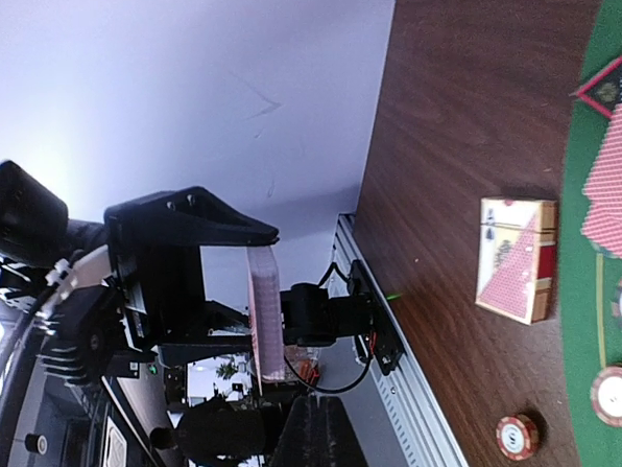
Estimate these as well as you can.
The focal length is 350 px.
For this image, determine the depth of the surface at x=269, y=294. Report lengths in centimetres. It's 15.7 centimetres away.
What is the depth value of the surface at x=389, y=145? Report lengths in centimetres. The surface at x=389, y=145 sits about 47.4 centimetres away.
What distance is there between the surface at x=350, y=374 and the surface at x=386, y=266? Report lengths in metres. It comes to 0.265 metres.
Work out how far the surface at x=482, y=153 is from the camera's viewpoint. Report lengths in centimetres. About 29.3 centimetres from the camera.
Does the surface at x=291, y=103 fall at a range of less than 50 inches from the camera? Yes
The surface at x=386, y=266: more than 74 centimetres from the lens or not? No
